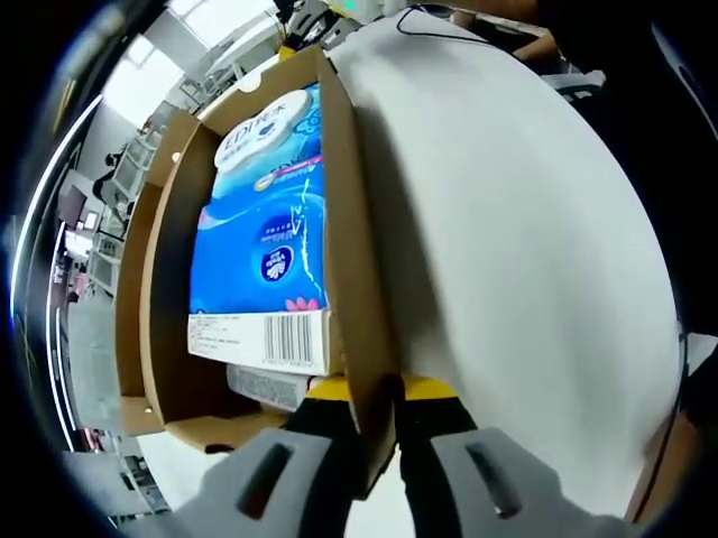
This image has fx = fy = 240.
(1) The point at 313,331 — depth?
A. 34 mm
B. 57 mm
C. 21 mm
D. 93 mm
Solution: D.
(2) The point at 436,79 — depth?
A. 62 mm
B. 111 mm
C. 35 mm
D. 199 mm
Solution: D.
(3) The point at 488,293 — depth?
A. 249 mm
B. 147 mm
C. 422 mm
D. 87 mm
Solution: B.
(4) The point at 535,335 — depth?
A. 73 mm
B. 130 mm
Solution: B.
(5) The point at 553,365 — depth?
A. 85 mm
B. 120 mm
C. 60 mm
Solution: B.
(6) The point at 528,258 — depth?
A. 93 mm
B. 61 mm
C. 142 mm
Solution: C.
